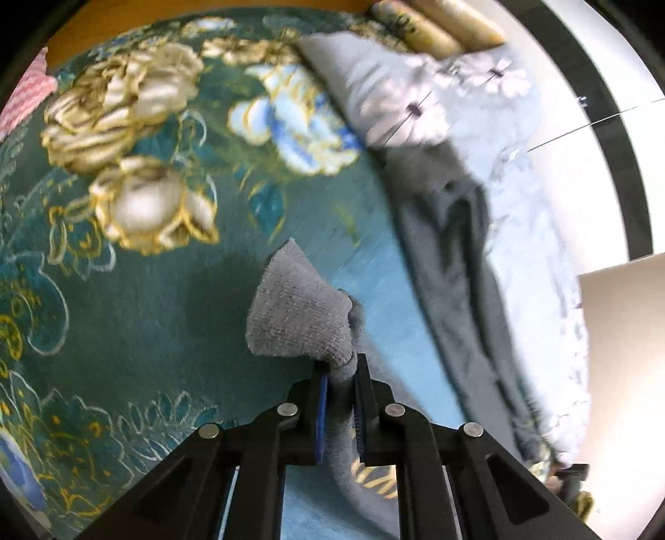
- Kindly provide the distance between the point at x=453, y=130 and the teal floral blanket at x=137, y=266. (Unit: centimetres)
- That's roughly 41.6 centimetres.
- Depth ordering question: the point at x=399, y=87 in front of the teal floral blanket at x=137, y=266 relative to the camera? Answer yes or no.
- no
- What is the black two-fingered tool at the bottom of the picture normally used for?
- Gripping and picking up objects
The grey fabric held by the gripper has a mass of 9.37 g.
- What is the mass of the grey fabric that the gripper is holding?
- The grey fabric held by the gripper has a mass of 9.37 g.
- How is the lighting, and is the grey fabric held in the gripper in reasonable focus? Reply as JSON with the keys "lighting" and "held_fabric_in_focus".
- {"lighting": "bright", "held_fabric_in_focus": true}
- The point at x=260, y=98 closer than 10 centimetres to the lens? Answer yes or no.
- no
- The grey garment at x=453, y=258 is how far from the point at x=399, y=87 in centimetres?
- About 24.2 centimetres apart.
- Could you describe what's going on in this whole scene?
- A black two-fingered gripper is holding a piece of grey fabric above a teal cloth decorated with gold, white and blue flowers. To the right lie a darker grey cloth and a pale blue-grey floral fabric, with a white tiled floor crossed by a dark band beyond them.
